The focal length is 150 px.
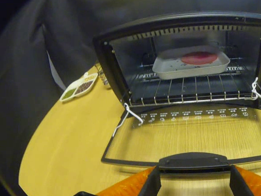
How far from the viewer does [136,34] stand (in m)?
0.184

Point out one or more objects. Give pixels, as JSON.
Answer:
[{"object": "door handle", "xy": [193, 162]}]

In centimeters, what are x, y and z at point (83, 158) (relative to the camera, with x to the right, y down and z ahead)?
(-11.6, 13.4, 27.2)

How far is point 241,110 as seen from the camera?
20.2 centimetres

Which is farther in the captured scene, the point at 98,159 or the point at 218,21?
the point at 98,159

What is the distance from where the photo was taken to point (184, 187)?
0.146 meters

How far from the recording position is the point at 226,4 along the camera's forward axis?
40.8 centimetres

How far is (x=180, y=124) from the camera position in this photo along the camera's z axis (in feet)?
0.784

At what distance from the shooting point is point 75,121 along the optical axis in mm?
399

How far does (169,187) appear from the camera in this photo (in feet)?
0.512

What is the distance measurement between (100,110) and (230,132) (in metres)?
0.316

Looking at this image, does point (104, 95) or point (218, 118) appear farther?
point (104, 95)

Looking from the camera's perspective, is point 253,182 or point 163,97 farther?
point 163,97

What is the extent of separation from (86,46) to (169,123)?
80.9 centimetres

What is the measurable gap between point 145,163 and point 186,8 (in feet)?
2.236

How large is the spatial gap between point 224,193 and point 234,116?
0.157m

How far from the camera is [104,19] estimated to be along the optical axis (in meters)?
0.683

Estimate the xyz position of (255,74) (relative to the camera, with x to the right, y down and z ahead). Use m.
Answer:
(0.197, -0.051, 0.168)
